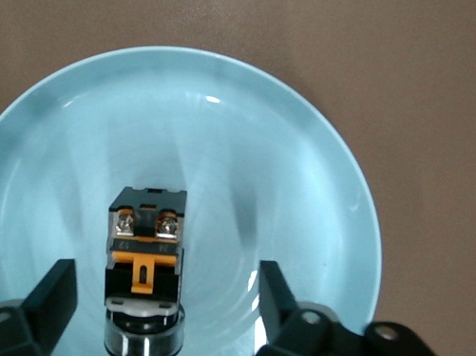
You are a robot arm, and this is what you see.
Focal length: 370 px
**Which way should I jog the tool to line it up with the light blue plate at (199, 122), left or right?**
Right.

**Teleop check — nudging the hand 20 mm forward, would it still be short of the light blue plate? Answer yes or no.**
No.

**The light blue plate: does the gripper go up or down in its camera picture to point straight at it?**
Up.

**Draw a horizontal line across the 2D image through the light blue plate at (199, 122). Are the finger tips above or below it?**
Below.

